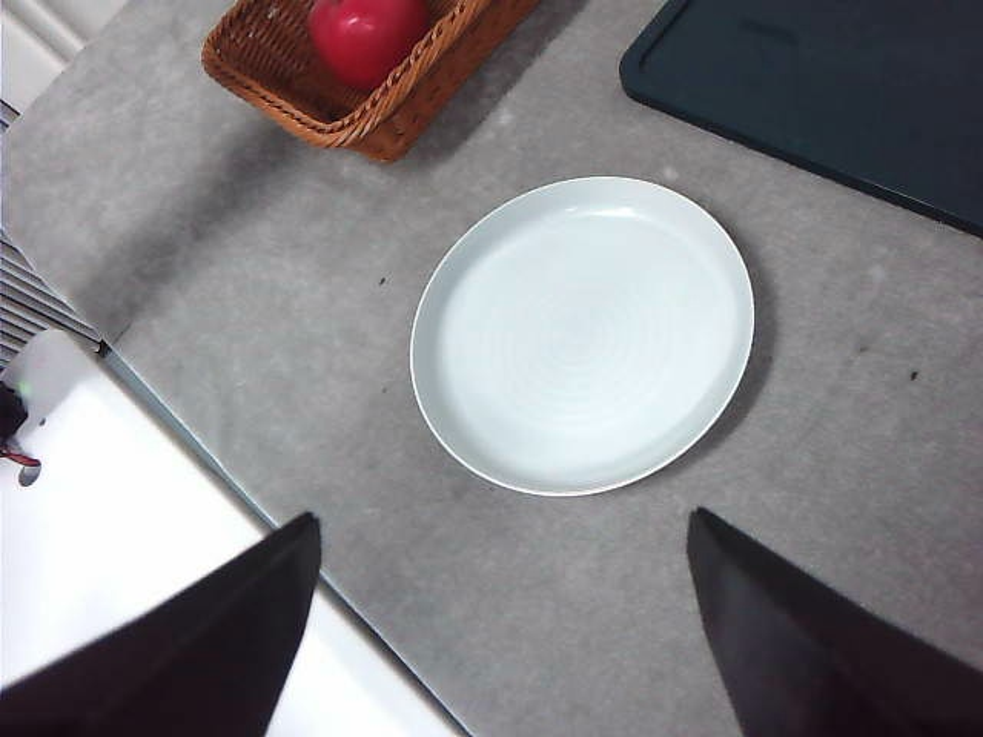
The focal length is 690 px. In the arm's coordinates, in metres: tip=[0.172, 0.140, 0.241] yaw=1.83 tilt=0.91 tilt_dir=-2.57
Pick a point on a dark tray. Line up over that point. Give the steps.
Dark tray: pixel (862, 91)
Going straight down, the gripper lands at: (685, 654)
Gap right in the image ~ 0.128 m
Gap up in the image ~ 0.280 m
Image right, in the arm's axes = (cos(yaw), sin(yaw)) = (cos(1.83), sin(1.83)) = (-0.256, 0.967)
Image up, in the arm's axes = (-sin(yaw), cos(yaw)) = (-0.967, -0.256)
Move = gap right * image right + gap up * image up = 0.128 * (-0.256, 0.967) + 0.280 * (-0.967, -0.256) = (-0.304, 0.052) m
New position = tip + move = (0.172, 0.140) + (-0.304, 0.052) = (-0.132, 0.192) m
Distance to move = sqrt((-0.304)**2 + 0.052**2) = 0.308 m
Lined up before moving (within 0.02 m)? 0.308 >= 0.02, so no
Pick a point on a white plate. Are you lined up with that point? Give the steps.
White plate: pixel (585, 321)
Going straight down, the gripper lands at: (685, 654)
Gap right in the image ~ -0.033 m
Gap up in the image ~ 0.169 m
Image right, in the arm's axes = (cos(yaw), sin(yaw)) = (cos(1.83), sin(1.83)) = (-0.256, 0.967)
Image up, in the arm's axes = (-sin(yaw), cos(yaw)) = (-0.967, -0.256)
Move = gap right * image right + gap up * image up = -0.033 * (-0.256, 0.967) + 0.169 * (-0.967, -0.256) = (-0.155, -0.075) m
New position = tip + move = (0.172, 0.140) + (-0.155, -0.075) = (0.017, 0.065) m
Distance to move = sqrt((-0.155)**2 + (-0.075)**2) = 0.172 m
Lined up (within 0.02 m)? 0.172 >= 0.02, so no
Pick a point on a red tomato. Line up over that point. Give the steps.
Red tomato: pixel (363, 37)
Going straight down, the gripper lands at: (685, 654)
Gap right in the image ~ -0.154 m
Gap up in the image ~ 0.372 m
Image right, in the arm's axes = (cos(yaw), sin(yaw)) = (cos(1.83), sin(1.83)) = (-0.256, 0.967)
Image up, in the arm's axes = (-sin(yaw), cos(yaw)) = (-0.967, -0.256)
Move = gap right * image right + gap up * image up = -0.154 * (-0.256, 0.967) + 0.372 * (-0.967, -0.256) = (-0.320, -0.244) m
New position = tip + move = (0.172, 0.140) + (-0.320, -0.244) = (-0.148, -0.104) m
Distance to move = sqrt((-0.320)**2 + (-0.244)**2) = 0.402 m
Lined up before moving (within 0.02 m)? 0.402 >= 0.02, so no
